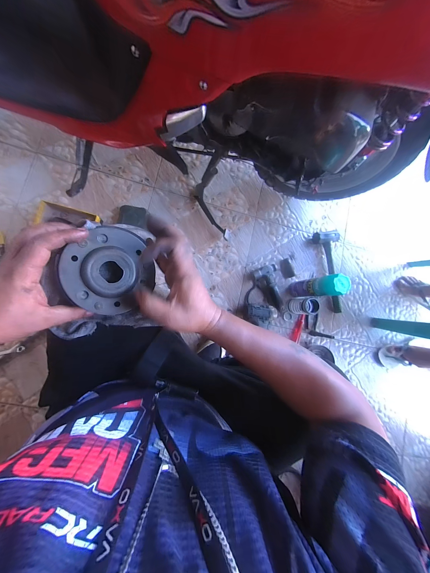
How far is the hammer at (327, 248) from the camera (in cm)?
87.0
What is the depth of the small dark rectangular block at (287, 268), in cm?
84.0
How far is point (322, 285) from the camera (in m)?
0.707
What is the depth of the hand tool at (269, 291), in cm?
81.5
